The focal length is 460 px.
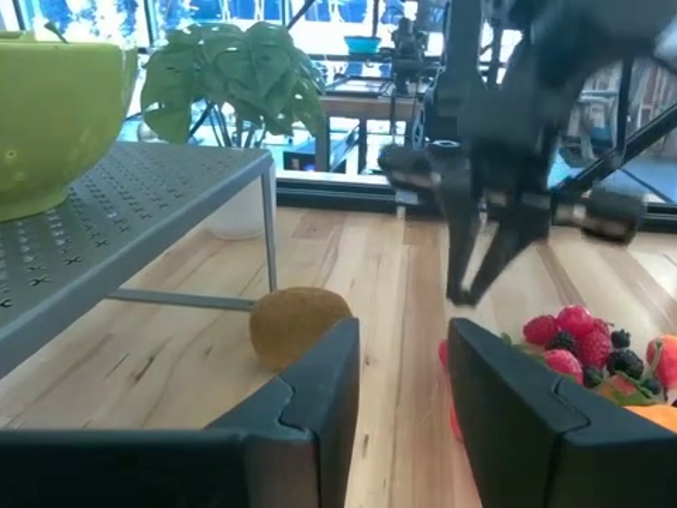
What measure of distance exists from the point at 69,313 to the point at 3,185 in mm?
73

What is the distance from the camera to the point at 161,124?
17.15 inches

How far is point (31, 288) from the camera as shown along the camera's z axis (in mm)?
154

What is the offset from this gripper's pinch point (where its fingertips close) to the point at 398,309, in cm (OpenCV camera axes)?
(3.5, 2.9, 28.8)

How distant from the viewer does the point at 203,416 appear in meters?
0.283

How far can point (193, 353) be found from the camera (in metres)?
0.341

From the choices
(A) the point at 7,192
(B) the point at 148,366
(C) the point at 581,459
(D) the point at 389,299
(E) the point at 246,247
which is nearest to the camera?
(C) the point at 581,459

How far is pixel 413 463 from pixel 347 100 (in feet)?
5.615

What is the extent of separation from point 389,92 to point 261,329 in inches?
68.00

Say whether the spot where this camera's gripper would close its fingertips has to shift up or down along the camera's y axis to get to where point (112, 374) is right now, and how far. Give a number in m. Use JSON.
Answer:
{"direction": "down", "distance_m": 0.062}

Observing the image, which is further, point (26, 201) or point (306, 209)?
point (306, 209)

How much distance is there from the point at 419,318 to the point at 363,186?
0.322m

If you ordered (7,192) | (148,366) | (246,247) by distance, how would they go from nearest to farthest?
1. (7,192)
2. (148,366)
3. (246,247)

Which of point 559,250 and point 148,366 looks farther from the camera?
point 559,250

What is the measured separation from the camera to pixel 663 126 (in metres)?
0.521

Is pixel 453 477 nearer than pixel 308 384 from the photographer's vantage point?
No

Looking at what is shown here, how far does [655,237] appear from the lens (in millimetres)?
551

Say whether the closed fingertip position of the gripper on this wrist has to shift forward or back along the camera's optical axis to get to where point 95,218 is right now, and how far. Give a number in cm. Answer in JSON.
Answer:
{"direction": "forward", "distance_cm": 10.7}

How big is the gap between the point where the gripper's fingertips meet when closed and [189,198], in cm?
17.2

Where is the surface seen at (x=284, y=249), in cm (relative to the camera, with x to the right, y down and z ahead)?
(-5.9, -0.5, 51.4)

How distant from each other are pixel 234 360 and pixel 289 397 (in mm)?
281

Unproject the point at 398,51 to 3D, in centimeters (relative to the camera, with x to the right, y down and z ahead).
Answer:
(24.6, -82.5, 185.2)

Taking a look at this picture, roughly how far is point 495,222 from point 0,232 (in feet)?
0.924

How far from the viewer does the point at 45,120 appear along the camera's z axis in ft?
0.601

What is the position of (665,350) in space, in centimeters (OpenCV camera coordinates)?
(23.2, 6.9, 30.5)

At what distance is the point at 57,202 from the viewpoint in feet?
0.761

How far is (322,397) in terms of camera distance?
66 millimetres
